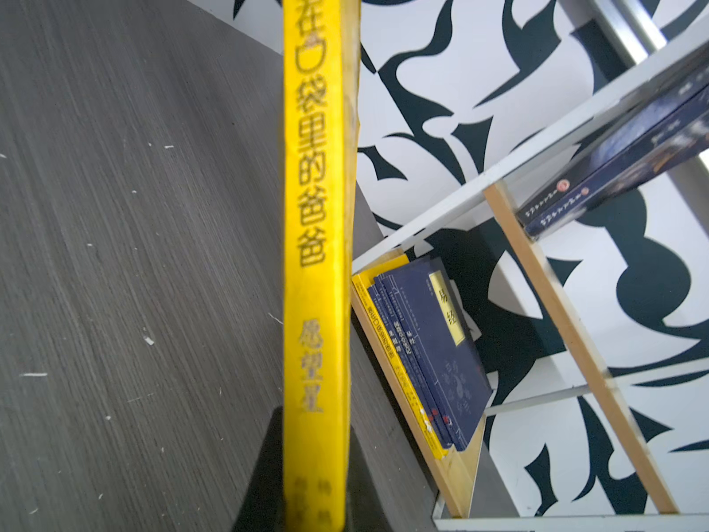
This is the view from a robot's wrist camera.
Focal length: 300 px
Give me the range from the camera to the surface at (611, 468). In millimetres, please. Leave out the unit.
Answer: 512
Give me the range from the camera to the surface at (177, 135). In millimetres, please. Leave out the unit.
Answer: 283
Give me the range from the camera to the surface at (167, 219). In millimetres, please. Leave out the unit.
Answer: 237
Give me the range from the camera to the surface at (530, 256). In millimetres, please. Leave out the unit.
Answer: 263
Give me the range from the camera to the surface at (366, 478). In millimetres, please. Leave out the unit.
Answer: 70
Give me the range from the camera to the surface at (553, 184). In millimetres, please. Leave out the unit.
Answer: 265
